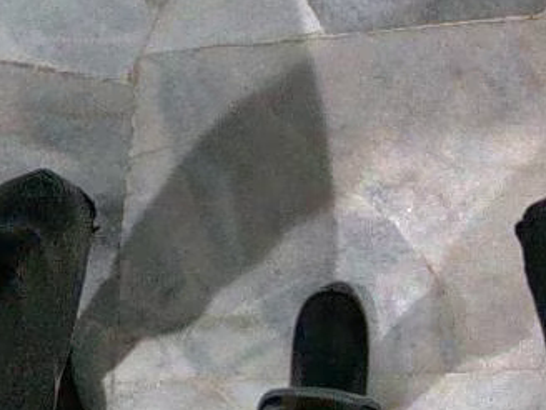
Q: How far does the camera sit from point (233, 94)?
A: Approximately 635 mm.
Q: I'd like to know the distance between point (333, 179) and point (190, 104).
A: Approximately 152 mm.
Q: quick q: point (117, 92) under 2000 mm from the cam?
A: Yep.
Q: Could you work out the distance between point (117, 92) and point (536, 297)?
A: Approximately 581 mm.
